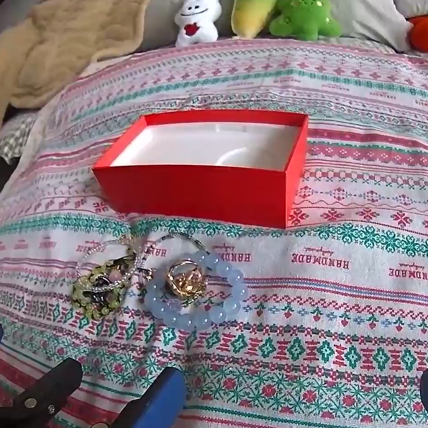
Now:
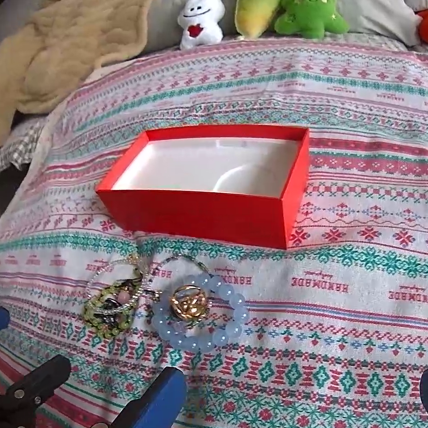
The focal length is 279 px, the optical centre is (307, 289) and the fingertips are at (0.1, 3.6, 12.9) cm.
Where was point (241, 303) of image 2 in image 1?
[239, 279]
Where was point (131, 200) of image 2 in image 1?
[129, 177]
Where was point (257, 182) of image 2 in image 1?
[256, 163]
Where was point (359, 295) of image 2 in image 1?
[360, 271]
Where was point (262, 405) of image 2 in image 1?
[264, 381]
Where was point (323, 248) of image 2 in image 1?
[322, 226]
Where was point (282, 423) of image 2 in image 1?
[287, 399]
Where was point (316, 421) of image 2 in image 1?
[323, 396]
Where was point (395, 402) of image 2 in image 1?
[403, 377]
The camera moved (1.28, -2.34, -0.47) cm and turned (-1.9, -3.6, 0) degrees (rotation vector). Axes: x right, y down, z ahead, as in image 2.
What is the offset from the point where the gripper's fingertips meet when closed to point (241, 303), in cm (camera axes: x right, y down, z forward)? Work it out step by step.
In image 1: (239, 279)
Lens distortion: small
Without the rotation = (239, 279) rotated by (1.9, 3.6, 0) degrees = (257, 270)
Shift in y = 270 - 303 = -33 px
Pixels from centre = 270 - 289 = -19 px
Depth = (focal length * move down - pixels from centre * move ahead) / shift = (279 * (-2.34) - (-19) * (-0.47)) / (-33) = (-652.86 - 8.93) / (-33) = -661.79 / (-33) = 20.1 cm
Right of the camera = (x - centre x) * depth / focal length = (241 - 307) * 20.1 / 279 = -4.8 cm
Down from the camera = (y - centre y) * depth / focal length = (303 - 289) * 20.1 / 279 = 1.0 cm
Offset = (right, down, depth) - fingertips = (-4.8, 1.0, 20.1) - (0.1, 3.6, 12.9) = (-4.9, -2.6, 7.2) cm
If I closed now, would that point be between the fingertips? no
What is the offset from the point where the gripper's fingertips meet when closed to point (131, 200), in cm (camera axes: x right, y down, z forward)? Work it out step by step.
In image 1: (129, 177)
Lens distortion: too large to triangulate
Estimated depth ~ 19.3 cm
Right of the camera ~ -14.8 cm
Down from the camera ~ -7.6 cm
Offset = (right, down, depth) - fingertips = (-14.8, -7.6, 19.3) - (0.1, 3.6, 12.9) = (-14.9, -11.2, 6.4) cm
If I closed now, would that point be between the fingertips? no
